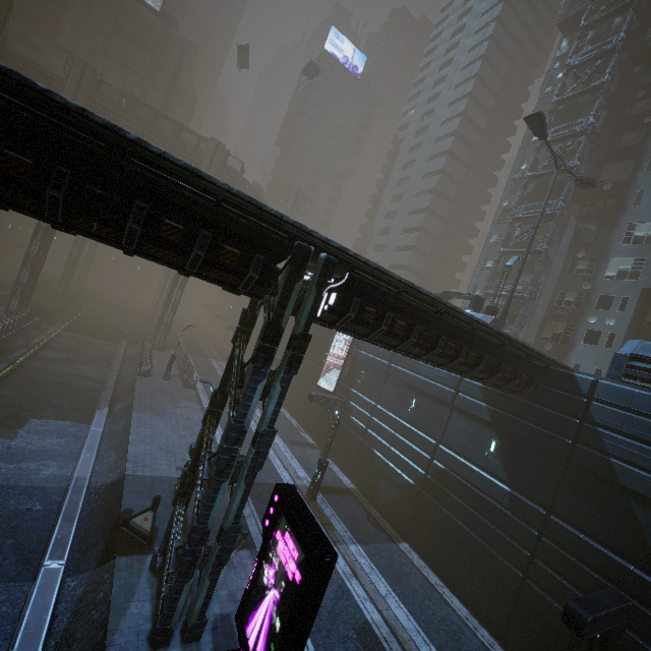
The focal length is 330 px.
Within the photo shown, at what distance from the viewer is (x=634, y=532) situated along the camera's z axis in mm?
11594

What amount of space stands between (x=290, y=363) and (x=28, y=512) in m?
13.2

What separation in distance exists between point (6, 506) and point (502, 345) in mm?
21032

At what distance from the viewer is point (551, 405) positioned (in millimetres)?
14688

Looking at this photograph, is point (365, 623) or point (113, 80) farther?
point (113, 80)

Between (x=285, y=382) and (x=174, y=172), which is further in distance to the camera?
(x=285, y=382)

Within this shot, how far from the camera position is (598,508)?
41.2ft

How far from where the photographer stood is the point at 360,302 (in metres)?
10.5

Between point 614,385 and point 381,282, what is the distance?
10.7 m

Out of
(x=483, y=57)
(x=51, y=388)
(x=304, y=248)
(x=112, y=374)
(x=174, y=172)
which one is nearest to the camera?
(x=174, y=172)

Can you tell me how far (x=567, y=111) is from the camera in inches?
1308

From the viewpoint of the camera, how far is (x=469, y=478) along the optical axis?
54.9 feet

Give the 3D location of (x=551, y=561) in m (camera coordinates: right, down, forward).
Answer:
(9.07, 9.48, 13.05)

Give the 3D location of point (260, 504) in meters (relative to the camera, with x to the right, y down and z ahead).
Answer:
(-3.44, 9.50, 17.33)

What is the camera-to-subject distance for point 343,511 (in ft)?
64.2

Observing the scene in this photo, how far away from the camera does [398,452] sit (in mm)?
21078

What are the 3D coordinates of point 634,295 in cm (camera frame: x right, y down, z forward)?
(2365, -230, 2494)

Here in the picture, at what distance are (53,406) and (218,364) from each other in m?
23.2

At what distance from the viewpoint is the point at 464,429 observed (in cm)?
1797

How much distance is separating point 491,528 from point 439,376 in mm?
8006

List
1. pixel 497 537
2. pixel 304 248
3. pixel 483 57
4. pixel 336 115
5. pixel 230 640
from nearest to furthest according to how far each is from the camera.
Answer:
pixel 304 248 < pixel 230 640 < pixel 497 537 < pixel 483 57 < pixel 336 115

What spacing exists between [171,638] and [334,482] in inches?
574

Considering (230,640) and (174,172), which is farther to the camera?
(230,640)
